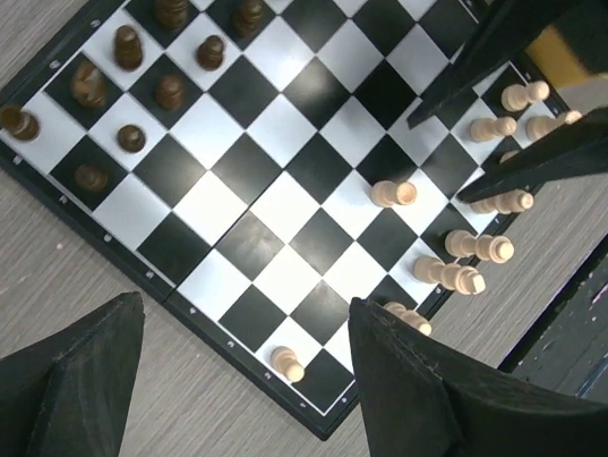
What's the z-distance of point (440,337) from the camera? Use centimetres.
Its depth is about 35.8 centimetres.
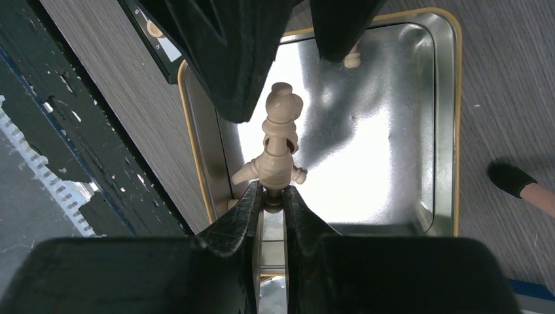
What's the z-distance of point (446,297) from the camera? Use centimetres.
Its depth is about 3.0 centimetres.
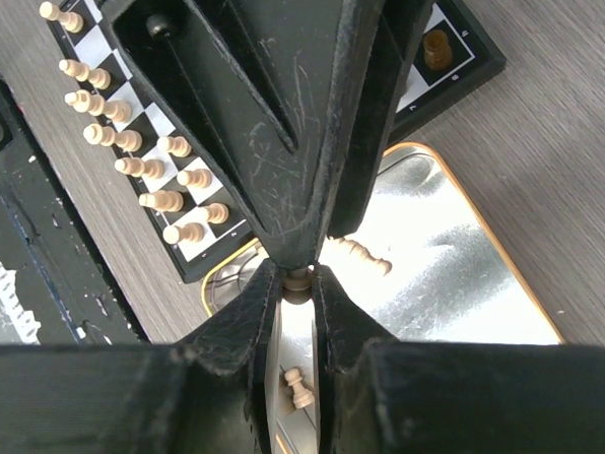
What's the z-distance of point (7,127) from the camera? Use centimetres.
Its depth is about 44.1 centimetres.
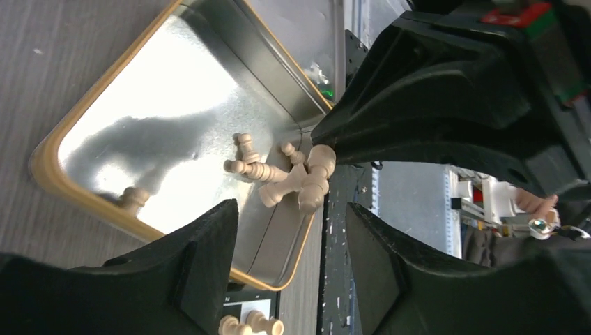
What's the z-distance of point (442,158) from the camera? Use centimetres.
Its depth is about 13.7 centimetres.
